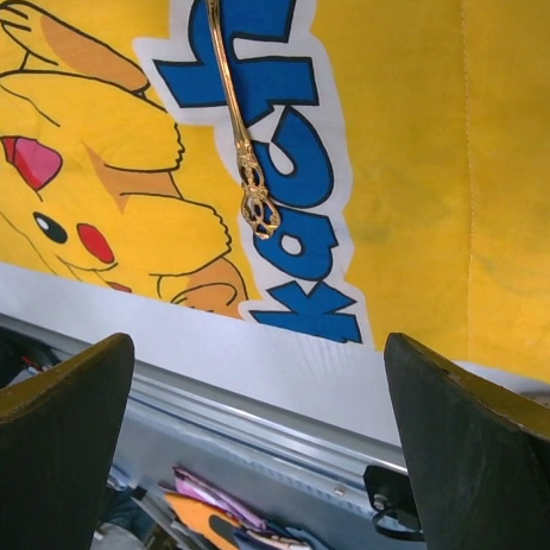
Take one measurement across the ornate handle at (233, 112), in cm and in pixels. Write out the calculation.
Physical span: about 9.9 cm
Endpoints: (208, 15), (266, 238)
Span in the image = sqrt((266 - 208)^2 + (238 - 15)^2) = 230 px
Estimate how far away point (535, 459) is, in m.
0.067
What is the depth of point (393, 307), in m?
0.220
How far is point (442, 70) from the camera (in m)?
0.136
